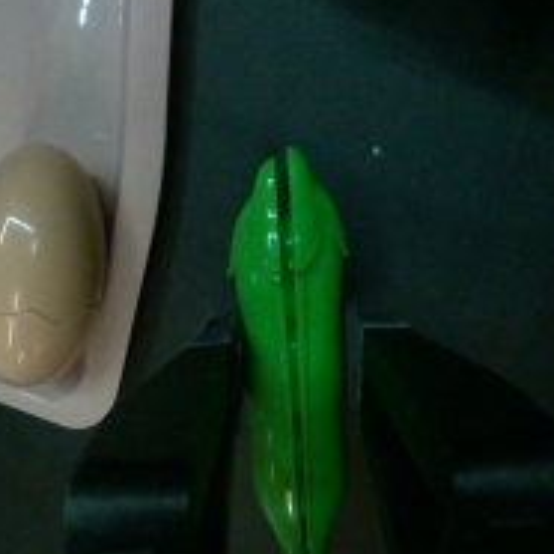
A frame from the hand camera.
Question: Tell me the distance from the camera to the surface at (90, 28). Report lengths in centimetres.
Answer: 14.5

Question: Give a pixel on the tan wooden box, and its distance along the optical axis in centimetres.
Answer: tan wooden box not found

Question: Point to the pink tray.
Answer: (10, 40)

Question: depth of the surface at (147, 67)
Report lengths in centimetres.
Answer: 14.0

